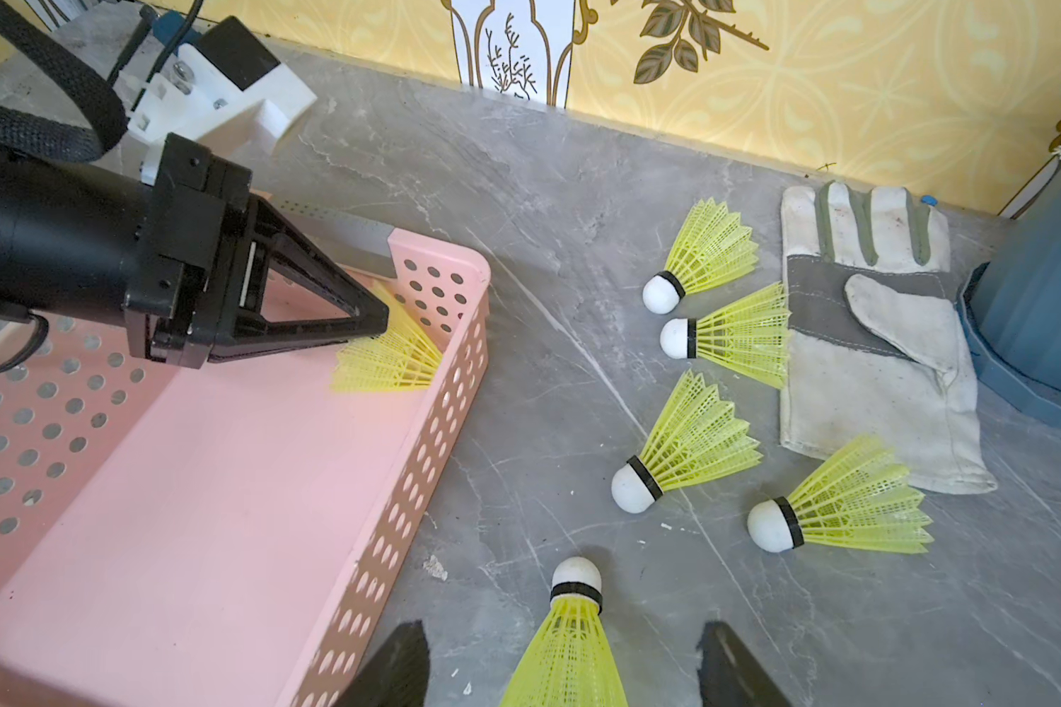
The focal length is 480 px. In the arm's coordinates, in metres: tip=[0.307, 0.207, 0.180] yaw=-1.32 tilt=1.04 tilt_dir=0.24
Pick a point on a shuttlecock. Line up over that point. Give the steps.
Shuttlecock: pixel (568, 682)
Where the gripper would land: (548, 684)
Gap right in the picture ≈ 0.008 m
Gap up in the picture ≈ 0.001 m
Picture right, in the arm's axes = (cos(yaw), sin(yaw)) = (cos(-1.32), sin(-1.32)) = (0.248, -0.969)
Picture up, in the arm's axes = (-sin(yaw), cos(yaw)) = (0.969, 0.248)
Move = gap right × picture right + gap up × picture up = 0.008 × (0.248, -0.969) + 0.001 × (0.969, 0.248) = (0.003, -0.008) m
Target = tip + move = (0.307, 0.207) + (0.003, -0.008) = (0.310, 0.199) m
Distance to move = √(0.003² + (-0.008)²) = 0.009 m
Lined up already (within 0.02 m)? 0.009 < 0.02, so yes
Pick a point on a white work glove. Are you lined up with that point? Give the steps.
White work glove: pixel (880, 360)
Where the gripper would land: (548, 684)
Gap right in the picture ≈ 0.235 m
Gap up in the picture ≈ 0.190 m
Picture right, in the arm's axes = (cos(yaw), sin(yaw)) = (cos(-1.32), sin(-1.32)) = (0.248, -0.969)
Picture up, in the arm's axes = (-sin(yaw), cos(yaw)) = (0.969, 0.248)
Move = gap right × picture right + gap up × picture up = 0.235 × (0.248, -0.969) + 0.190 × (0.969, 0.248) = (0.242, -0.181) m
Target = tip + move = (0.307, 0.207) + (0.242, -0.181) = (0.549, 0.026) m
Distance to move = √(0.242² + (-0.181)²) = 0.302 m
Lined up (within 0.02 m)? 0.302 ≥ 0.02, so no
